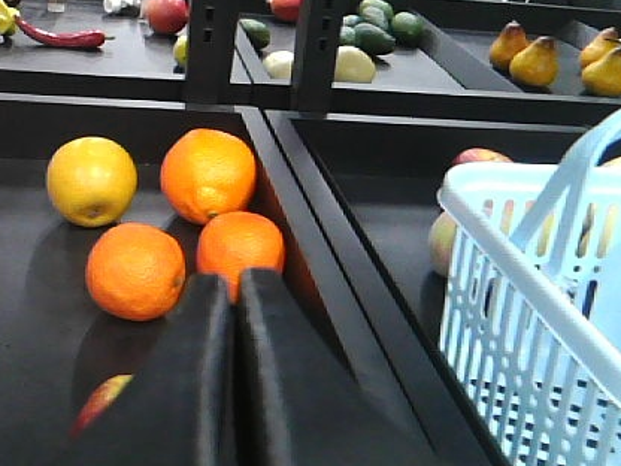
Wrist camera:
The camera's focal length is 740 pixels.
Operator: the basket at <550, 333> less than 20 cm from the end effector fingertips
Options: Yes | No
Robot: No
